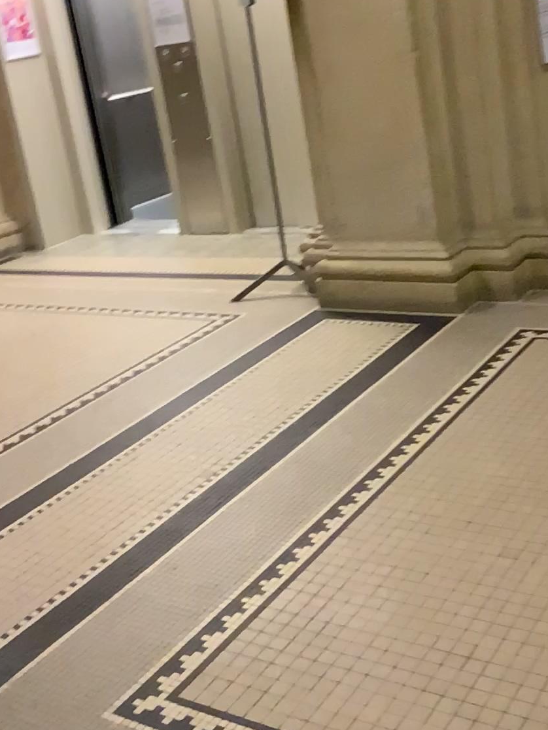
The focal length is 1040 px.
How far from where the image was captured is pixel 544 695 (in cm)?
215

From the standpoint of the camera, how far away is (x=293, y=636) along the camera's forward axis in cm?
247

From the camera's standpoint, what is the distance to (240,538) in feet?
9.63

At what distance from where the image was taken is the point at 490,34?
171 inches

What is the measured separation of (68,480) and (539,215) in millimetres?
2441

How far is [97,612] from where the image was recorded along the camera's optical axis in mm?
2689

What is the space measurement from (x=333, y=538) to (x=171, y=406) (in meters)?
1.28

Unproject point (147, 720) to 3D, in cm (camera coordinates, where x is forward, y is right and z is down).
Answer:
(227, -26, 74)

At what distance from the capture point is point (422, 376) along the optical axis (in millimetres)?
3813

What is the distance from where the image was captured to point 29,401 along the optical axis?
13.9 ft

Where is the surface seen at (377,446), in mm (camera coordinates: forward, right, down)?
(3348, 329, 253)

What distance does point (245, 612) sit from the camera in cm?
259

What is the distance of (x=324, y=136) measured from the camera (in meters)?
4.65

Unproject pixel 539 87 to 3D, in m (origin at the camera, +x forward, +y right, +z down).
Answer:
(4.51, 1.18, -1.22)
